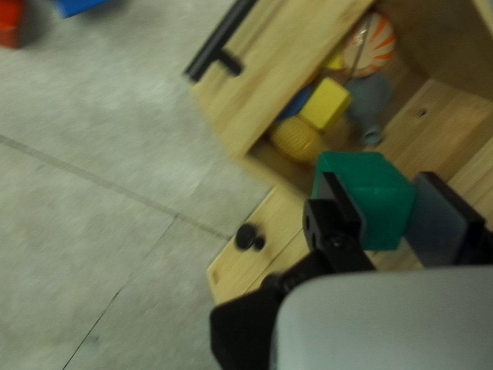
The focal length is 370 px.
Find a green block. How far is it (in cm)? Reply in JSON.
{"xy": [377, 186], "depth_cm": 15.0}
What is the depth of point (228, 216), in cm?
42.6
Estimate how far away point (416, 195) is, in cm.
15.0
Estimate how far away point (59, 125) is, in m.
0.32
